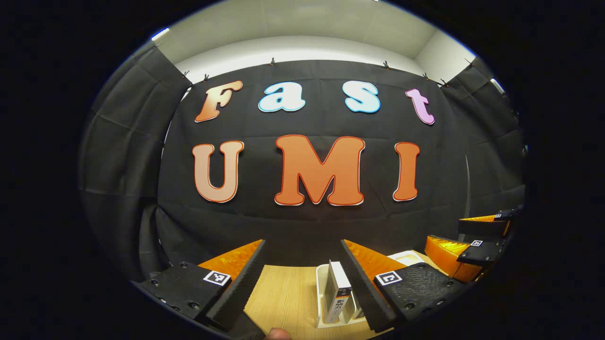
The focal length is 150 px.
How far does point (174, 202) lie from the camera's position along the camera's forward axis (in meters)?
0.644

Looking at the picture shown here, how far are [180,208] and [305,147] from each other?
31.24 inches

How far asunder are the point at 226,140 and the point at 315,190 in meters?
0.499

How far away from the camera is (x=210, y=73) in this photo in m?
0.680

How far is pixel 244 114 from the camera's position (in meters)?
0.653

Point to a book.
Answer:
(338,290)

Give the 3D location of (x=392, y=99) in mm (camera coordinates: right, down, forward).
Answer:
(496, -461, 621)

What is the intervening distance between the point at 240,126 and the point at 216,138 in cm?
14.2

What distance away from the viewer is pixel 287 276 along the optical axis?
540 millimetres

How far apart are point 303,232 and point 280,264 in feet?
0.844

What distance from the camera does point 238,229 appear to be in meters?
0.648

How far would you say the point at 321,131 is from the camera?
0.649 meters

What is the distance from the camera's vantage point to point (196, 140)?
2.138ft

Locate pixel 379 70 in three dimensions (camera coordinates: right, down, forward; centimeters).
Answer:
(47.9, -72.5, 62.5)

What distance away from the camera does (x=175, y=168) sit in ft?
2.129
